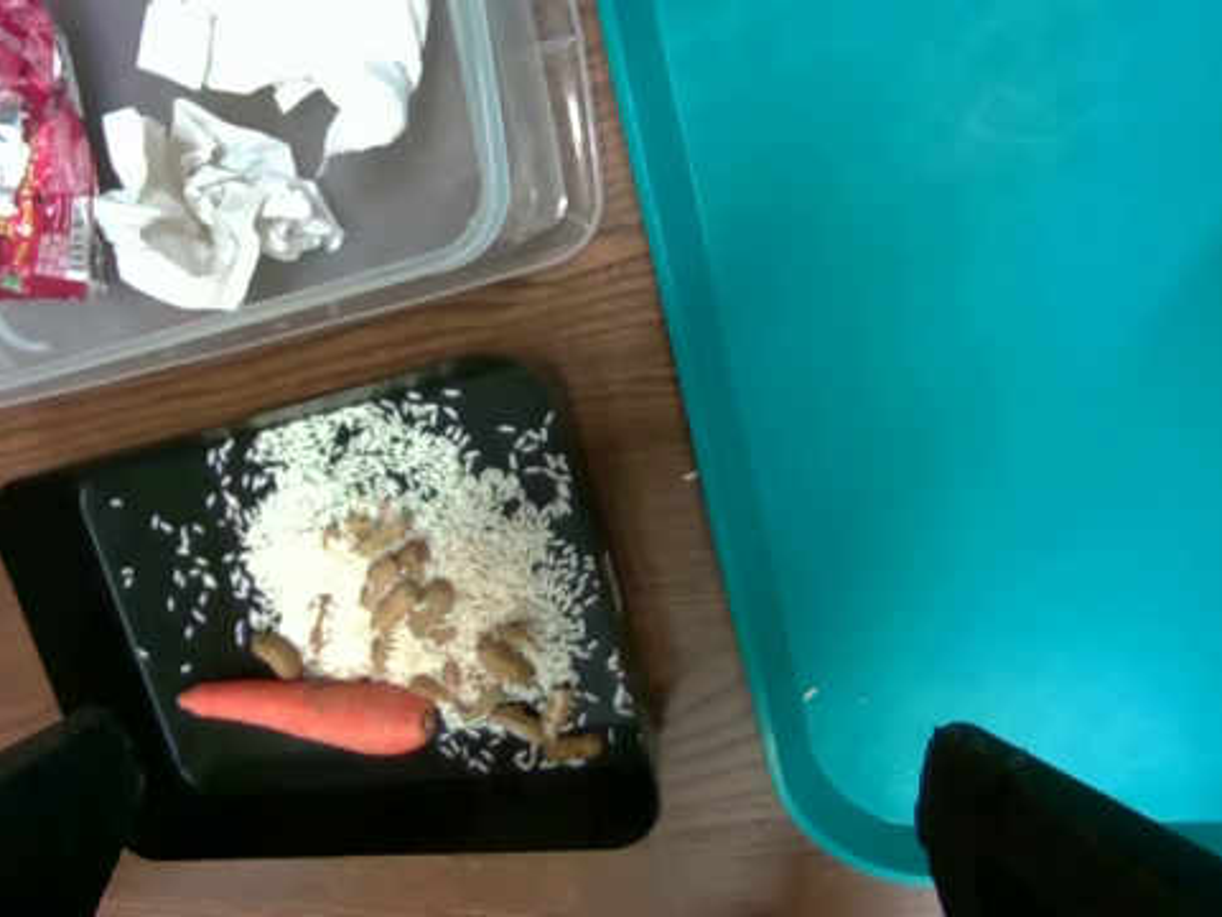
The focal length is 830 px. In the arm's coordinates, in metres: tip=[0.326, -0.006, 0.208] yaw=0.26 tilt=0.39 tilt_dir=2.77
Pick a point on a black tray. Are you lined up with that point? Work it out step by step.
Black tray: pixel (258, 793)
Spot straight below the gripper: (714, 435)
Offset right in the picture ≈ -0.208 m
Offset up in the picture ≈ -0.196 m
Picture right, in the arm's axes = (cos(yaw), sin(yaw)) = (cos(0.26), sin(0.26)) = (0.966, 0.257)
Picture up, in the arm's axes = (-sin(yaw), cos(yaw)) = (-0.257, 0.966)
Move = offset right × picture right + offset up × picture up = -0.208 × (0.966, 0.257) + (-0.196) × (-0.257, 0.966) = (-0.151, -0.243) m
Goal = tip + move = (0.326, -0.006) + (-0.151, -0.243) = (0.175, -0.249) m
Distance to move = √((-0.151)² + (-0.243)²) = 0.286 m
Lined up (within 0.02 m)? 0.286 ≥ 0.02, so no
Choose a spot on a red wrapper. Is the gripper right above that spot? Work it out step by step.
Red wrapper: pixel (26, 187)
Spot straight below the gripper: (714, 435)
Offset right in the picture ≈ -0.274 m
Offset up in the picture ≈ 0.084 m
Picture right, in the arm's axes = (cos(yaw), sin(yaw)) = (cos(0.26), sin(0.26)) = (0.966, 0.257)
Picture up, in the arm's axes = (-sin(yaw), cos(yaw)) = (-0.257, 0.966)
Move = offset right × picture right + offset up × picture up = -0.274 × (0.966, 0.257) + 0.084 × (-0.257, 0.966) = (-0.286, 0.011) m
Goal = tip + move = (0.326, -0.006) + (-0.286, 0.011) = (0.040, 0.005) m
Distance to move = √((-0.286)² + 0.011²) = 0.286 m
Lined up (within 0.02 m)? 0.286 ≥ 0.02, so no
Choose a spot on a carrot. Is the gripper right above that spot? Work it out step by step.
Carrot: pixel (365, 717)
Spot straight below the gripper: (714, 435)
Offset right in the picture ≈ -0.136 m
Offset up in the picture ≈ -0.128 m
Picture right, in the arm's axes = (cos(yaw), sin(yaw)) = (cos(0.26), sin(0.26)) = (0.966, 0.257)
Picture up, in the arm's axes = (-sin(yaw), cos(yaw)) = (-0.257, 0.966)
Move = offset right × picture right + offset up × picture up = -0.136 × (0.966, 0.257) + (-0.128) × (-0.257, 0.966) = (-0.098, -0.159) m
Goal = tip + move = (0.326, -0.006) + (-0.098, -0.159) = (0.228, -0.165) m
Distance to move = √((-0.098)² + (-0.159)²) = 0.187 m
Lined up (within 0.02 m)? 0.187 ≥ 0.02, so no
